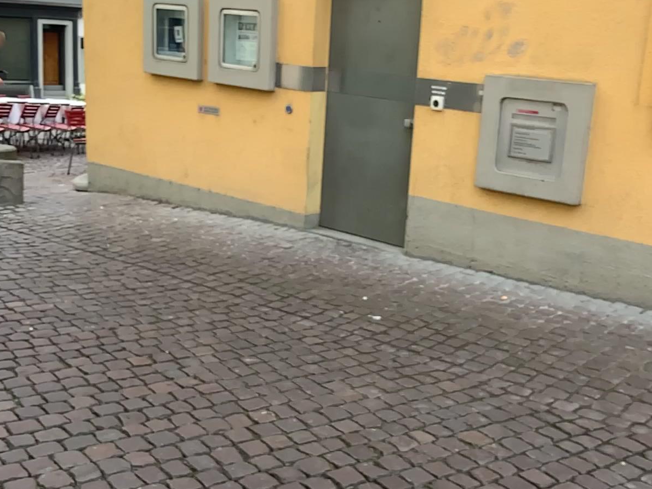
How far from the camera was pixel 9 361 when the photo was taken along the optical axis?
358 cm

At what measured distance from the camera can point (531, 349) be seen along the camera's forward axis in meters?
4.07

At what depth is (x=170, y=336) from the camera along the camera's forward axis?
13.1ft

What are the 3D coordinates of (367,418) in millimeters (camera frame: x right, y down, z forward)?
(152, 639, 3220)

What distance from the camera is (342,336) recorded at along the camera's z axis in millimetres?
4127

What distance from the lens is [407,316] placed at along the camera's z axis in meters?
4.50

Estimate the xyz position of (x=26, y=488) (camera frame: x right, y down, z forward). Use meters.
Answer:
(-0.88, 0.72, 2.62)

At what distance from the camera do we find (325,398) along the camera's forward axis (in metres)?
3.38

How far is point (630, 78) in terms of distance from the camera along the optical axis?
4915 millimetres

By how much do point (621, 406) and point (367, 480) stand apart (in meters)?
1.26

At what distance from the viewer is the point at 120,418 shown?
10.2 ft

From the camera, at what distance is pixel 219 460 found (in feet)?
9.33

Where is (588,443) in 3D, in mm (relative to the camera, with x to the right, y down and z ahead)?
(941, 712, 3117)
